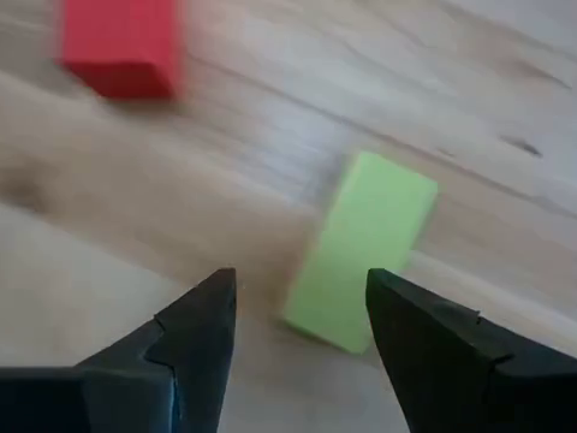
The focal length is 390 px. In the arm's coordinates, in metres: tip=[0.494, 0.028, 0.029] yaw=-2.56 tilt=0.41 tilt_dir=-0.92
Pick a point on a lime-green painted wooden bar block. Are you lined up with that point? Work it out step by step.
Lime-green painted wooden bar block: at (360, 245)
Going straight down, the gripper lands at: (302, 276)
Offset right in the image ~ 0.019 m
Offset up in the image ~ 0.010 m
Image right, in the arm's axes = (cos(yaw), sin(yaw)) = (cos(-2.56), sin(-2.56)) = (-0.836, -0.549)
Image up, in the arm's axes = (-sin(yaw), cos(yaw)) = (0.549, -0.836)
Move = offset right * image right + offset up * image up = 0.019 * (-0.836, -0.549) + 0.010 * (0.549, -0.836) = (-0.010, -0.019) m
Target = tip + move = (0.494, 0.028) + (-0.010, -0.019) = (0.484, 0.009) m
Distance to move = sqrt((-0.010)**2 + (-0.019)**2) = 0.021 m
Lined up (within 0.02 m)? 0.021 >= 0.02, so no
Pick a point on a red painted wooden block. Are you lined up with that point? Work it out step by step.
Red painted wooden block: at (120, 43)
Going straight down, the gripper lands at: (302, 276)
Offset right in the image ~ -0.052 m
Offset up in the image ~ 0.068 m
Image right, in the arm's axes = (cos(yaw), sin(yaw)) = (cos(-2.56), sin(-2.56)) = (-0.836, -0.549)
Image up, in the arm's axes = (-sin(yaw), cos(yaw)) = (0.549, -0.836)
Move = offset right * image right + offset up * image up = -0.052 * (-0.836, -0.549) + 0.068 * (0.549, -0.836) = (0.081, -0.028) m
Target = tip + move = (0.494, 0.028) + (0.081, -0.028) = (0.575, 0.000) m
Distance to move = sqrt(0.081**2 + (-0.028)**2) = 0.086 m
Lined up (within 0.02 m)? 0.086 >= 0.02, so no
